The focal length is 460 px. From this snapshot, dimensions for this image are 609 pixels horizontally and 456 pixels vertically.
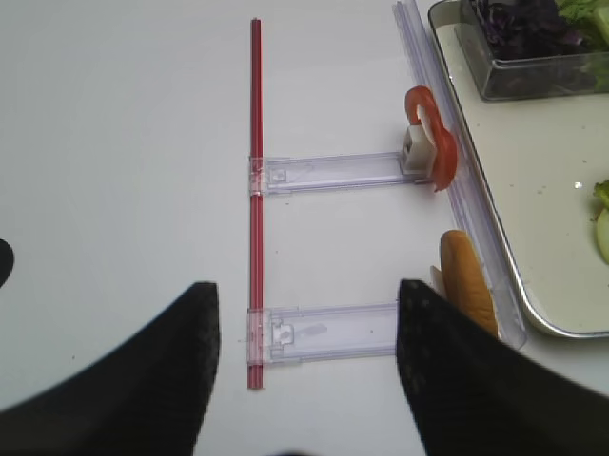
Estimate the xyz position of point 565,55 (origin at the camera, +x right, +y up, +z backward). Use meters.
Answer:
(0.226, 0.131, -0.409)

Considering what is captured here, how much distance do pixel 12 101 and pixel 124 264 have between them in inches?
9.45

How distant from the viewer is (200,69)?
0.49 meters

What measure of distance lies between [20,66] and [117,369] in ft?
1.76

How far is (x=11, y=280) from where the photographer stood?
14.27 inches

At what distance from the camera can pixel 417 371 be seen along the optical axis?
103 millimetres

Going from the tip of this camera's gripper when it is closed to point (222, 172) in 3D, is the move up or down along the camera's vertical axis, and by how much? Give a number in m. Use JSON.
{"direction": "up", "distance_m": 0.058}

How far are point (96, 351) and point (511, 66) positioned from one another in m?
0.41

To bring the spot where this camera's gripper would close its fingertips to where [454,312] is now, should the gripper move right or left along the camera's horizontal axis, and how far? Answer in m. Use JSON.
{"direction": "right", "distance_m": 0.030}

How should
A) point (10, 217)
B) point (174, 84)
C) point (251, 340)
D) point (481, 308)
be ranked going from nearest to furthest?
point (481, 308), point (251, 340), point (10, 217), point (174, 84)

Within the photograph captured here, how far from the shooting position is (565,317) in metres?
0.33

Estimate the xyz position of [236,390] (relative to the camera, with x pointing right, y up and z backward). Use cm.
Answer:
(-4.6, -12.3, -31.1)

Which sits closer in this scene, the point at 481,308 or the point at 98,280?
the point at 481,308

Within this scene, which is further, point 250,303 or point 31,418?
point 250,303

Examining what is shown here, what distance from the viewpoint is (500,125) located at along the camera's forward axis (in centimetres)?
42.8

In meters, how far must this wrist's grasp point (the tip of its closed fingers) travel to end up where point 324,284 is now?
0.23

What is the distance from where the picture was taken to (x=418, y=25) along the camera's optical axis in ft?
1.68

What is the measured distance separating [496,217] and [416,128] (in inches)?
3.63

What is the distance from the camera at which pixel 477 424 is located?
7.0 centimetres

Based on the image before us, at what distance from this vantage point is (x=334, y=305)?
0.34m

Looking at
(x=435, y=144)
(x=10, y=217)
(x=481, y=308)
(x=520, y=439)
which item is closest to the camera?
(x=520, y=439)

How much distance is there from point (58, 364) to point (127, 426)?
31.2 centimetres

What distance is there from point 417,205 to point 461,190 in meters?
0.04

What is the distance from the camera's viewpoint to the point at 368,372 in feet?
1.03

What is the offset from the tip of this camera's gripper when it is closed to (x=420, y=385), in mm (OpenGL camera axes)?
(24, -11, 20)

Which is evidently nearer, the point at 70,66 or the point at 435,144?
the point at 435,144

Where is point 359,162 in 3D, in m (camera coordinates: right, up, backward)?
(0.047, 0.038, -0.412)
